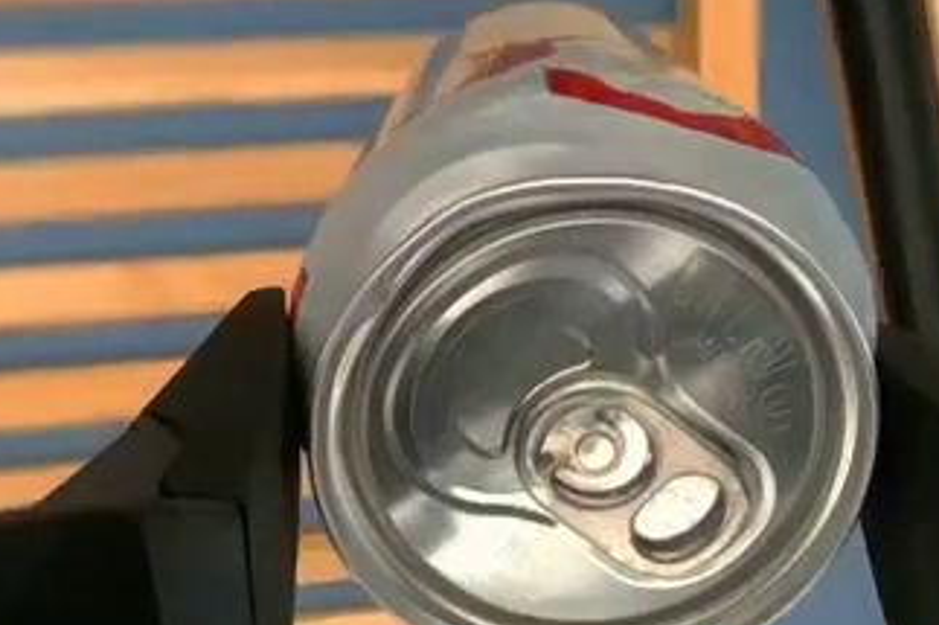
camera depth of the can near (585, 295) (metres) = 0.091
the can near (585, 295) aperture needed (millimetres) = 61
